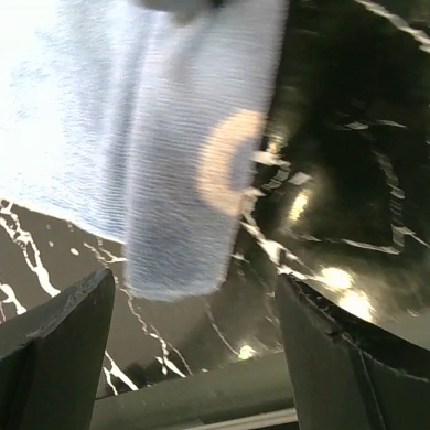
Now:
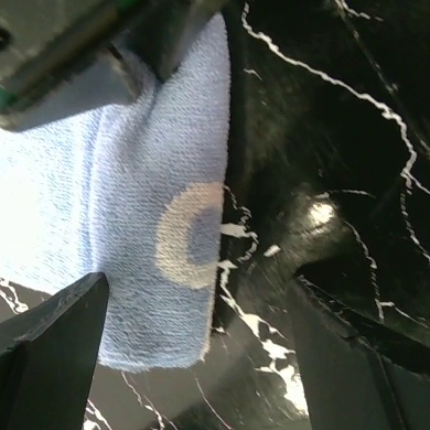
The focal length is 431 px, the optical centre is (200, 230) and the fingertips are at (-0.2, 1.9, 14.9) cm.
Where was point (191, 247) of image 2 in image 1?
[233, 173]
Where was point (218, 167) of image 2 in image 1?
[265, 96]
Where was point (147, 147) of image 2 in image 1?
[197, 69]
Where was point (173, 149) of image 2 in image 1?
[224, 73]
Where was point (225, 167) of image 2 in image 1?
[272, 97]
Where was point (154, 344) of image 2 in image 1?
[191, 272]
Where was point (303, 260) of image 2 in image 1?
[330, 190]
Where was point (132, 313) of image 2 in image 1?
[170, 243]
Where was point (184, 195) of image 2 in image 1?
[232, 120]
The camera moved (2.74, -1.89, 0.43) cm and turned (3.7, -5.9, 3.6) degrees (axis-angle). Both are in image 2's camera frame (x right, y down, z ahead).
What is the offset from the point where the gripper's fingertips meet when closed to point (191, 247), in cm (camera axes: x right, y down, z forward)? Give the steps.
In image 1: (233, 173)
Lens distortion: small
Corrected for the turn = (233, 173) rotated by (-3.7, 5.9, -3.6) degrees = (275, 197)
Disparity in x = 275 - 191 = 84 px
Pixels from centre = 275 - 200 = 75 px
Depth = (focal length * move right - pixels from centre * move ahead) / disparity = (431 * 2.74 - 75 * 0.43) / 84 = (1180.94 - 32.25) / 84 = 1148.69 / 84 = 13.7 cm
Right of the camera = (x - centre x) * depth / focal length = (191 - 200) * 13.7 / 431 = -0.3 cm
Down from the camera = (y - centre y) * depth / focal length = (247 - 230) * 13.7 / 431 = 0.5 cm
Offset = (right, down, depth) - fingertips = (-0.3, 0.5, 13.7) - (-0.2, 1.9, 14.9) = (-0.1, -1.4, -1.2) cm
Between the fingers? no
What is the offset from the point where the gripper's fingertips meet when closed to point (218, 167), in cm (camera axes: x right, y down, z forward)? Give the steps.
In image 1: (265, 96)
Lens distortion: small
Corrected for the turn = (265, 96) rotated by (-3.7, 5.9, -3.6) degrees = (302, 118)
Disparity in x = 302 - 218 = 84 px
Pixels from centre = 302 - 200 = 102 px
Depth = (focal length * move right - pixels from centre * move ahead) / disparity = (431 * 2.74 - 102 * 0.43) / 84 = (1180.94 - 43.86) / 84 = 1137.08 / 84 = 13.5 cm
Right of the camera = (x - centre x) * depth / focal length = (218 - 200) * 13.5 / 431 = 0.6 cm
Down from the camera = (y - centre y) * depth / focal length = (167 - 230) * 13.5 / 431 = -2.0 cm
Offset = (right, down, depth) - fingertips = (0.6, -2.0, 13.5) - (-0.2, 1.9, 14.9) = (0.8, -3.9, -1.4) cm
Between the fingers? no
